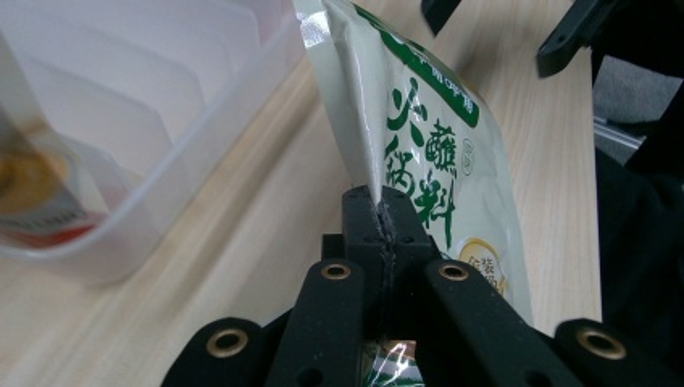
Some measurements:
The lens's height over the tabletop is 16.7 centimeters.
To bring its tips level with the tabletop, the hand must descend 6.9 centimeters.
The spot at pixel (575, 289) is 0.0 centimeters above the tabletop.
